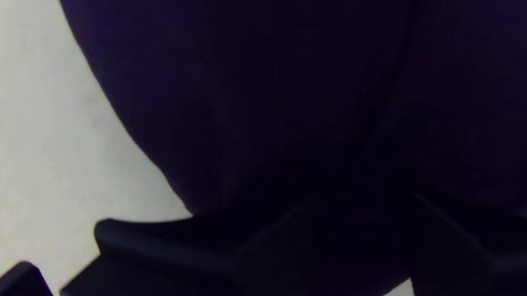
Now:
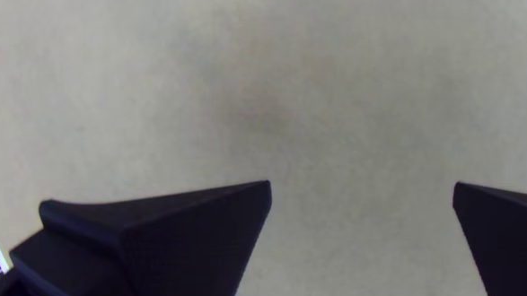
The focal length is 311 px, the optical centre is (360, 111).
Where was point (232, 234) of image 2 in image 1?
on the gripper
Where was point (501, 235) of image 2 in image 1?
on the gripper
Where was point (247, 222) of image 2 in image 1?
on the gripper
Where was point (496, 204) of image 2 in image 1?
on the gripper
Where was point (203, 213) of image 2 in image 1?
on the gripper
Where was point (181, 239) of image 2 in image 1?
on the gripper
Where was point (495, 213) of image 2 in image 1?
on the gripper
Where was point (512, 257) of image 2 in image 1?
on the gripper
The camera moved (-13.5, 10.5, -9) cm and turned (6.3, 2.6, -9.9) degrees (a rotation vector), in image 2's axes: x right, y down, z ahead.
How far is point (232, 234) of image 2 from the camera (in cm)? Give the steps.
Same point in image 1: it moves with the camera, so can't triangulate
Depth ≈ 7.7 cm
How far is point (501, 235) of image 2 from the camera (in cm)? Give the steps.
Same point in image 1: it moves with the camera, so can't triangulate
Depth ≈ 7.6 cm
